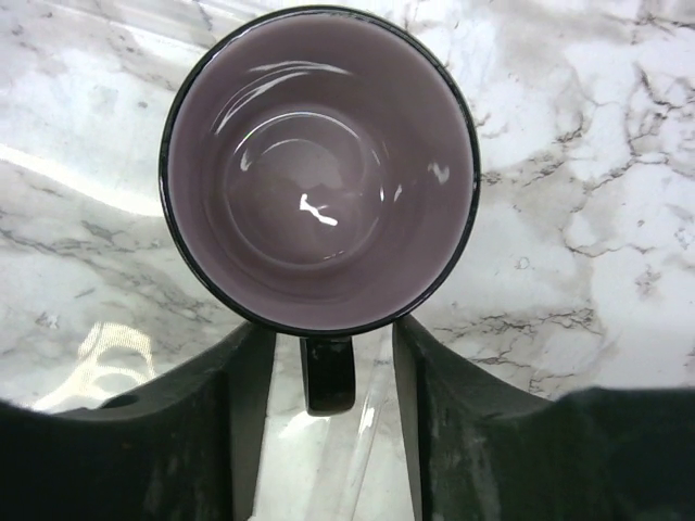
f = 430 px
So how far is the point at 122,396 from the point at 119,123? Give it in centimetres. Just about 15.1 cm.
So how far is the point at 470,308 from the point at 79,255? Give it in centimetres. Just about 19.0 cm.
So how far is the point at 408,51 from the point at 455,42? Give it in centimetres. Just about 10.6 cm.
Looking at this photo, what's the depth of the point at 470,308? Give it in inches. Somewhere near 8.8 in.
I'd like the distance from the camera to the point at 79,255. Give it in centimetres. It's 19.0 cm away.
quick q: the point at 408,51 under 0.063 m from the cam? no
